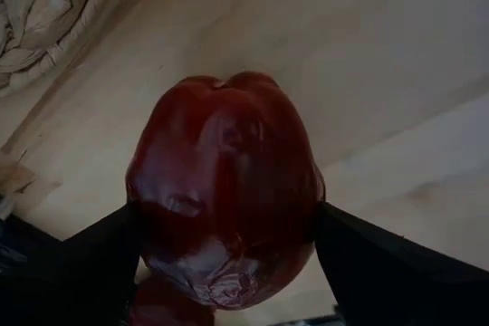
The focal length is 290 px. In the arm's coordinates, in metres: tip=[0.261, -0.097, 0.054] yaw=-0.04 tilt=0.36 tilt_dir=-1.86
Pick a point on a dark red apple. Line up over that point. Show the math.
Dark red apple: pixel (223, 181)
Where the gripper would land: (230, 216)
Error right in the image ≈ -0.003 m
Error up in the image ≈ 0.026 m
Image right, in the arm's axes = (cos(yaw), sin(yaw)) = (cos(-0.04), sin(-0.04)) = (0.999, -0.040)
Image up, in the arm's axes = (-sin(yaw), cos(yaw)) = (0.040, 0.999)
Move = error right · image right + error up · image up = -0.003 · (0.999, -0.040) + 0.026 · (0.040, 0.999) = (-0.002, 0.026) m
New position = tip + move = (0.261, -0.097) + (-0.002, 0.026) = (0.259, -0.071) m
Length of the move = √((-0.002)² + 0.026²) = 0.026 m
Already lined up (within 0.02 m)? 0.026 ≥ 0.02, so no
